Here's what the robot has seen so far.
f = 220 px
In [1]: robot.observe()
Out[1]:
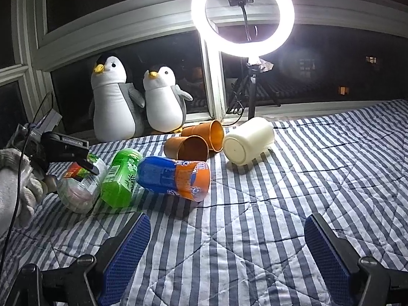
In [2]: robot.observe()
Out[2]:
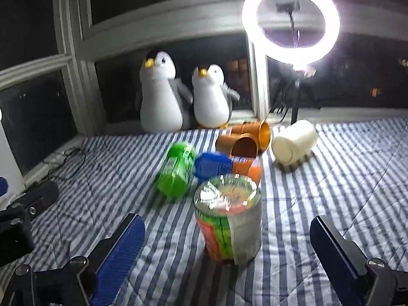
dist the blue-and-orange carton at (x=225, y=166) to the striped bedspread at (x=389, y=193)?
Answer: ~0.333 m
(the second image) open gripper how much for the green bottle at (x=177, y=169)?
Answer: ~0.065 m
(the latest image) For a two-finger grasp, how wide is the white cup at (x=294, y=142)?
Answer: ~0.081 m
